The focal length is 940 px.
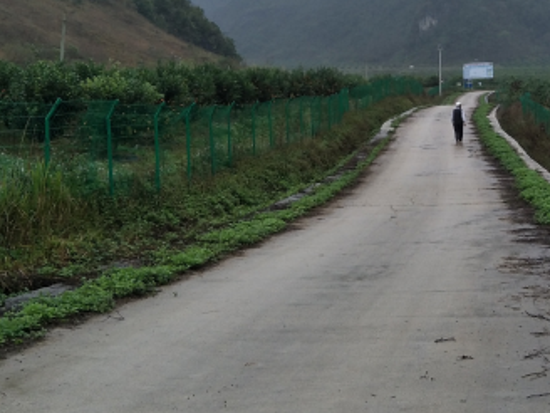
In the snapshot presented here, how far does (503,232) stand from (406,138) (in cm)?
2628

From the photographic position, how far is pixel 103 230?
13930mm

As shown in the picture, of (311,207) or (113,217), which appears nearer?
(113,217)

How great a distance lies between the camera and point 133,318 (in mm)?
9271

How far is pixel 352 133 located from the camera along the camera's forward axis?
37740 mm

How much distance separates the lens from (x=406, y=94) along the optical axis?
256 ft

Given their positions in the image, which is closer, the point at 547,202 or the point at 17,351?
the point at 17,351

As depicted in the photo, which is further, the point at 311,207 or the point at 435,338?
the point at 311,207

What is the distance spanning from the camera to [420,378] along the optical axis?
21.7 ft

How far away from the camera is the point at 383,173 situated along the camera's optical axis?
27.1 meters

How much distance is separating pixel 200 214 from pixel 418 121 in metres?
36.6

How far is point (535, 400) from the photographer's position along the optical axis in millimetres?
5961

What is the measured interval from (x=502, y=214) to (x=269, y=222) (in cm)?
424

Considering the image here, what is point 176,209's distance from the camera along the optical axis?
16270 mm

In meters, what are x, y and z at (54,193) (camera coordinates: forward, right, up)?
(13.63, -2.95, 0.20)

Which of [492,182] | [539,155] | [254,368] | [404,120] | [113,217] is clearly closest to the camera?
[254,368]

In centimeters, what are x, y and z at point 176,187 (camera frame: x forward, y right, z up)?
(1742, -169, 37)

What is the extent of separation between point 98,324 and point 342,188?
14735 mm

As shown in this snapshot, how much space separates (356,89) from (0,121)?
4047 centimetres

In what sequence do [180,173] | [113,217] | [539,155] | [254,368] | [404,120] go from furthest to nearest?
[404,120] > [539,155] > [180,173] > [113,217] > [254,368]

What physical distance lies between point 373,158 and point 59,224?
788 inches

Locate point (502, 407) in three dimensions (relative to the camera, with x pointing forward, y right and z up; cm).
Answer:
(587, 143, -126)

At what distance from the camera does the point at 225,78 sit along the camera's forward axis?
42550 mm
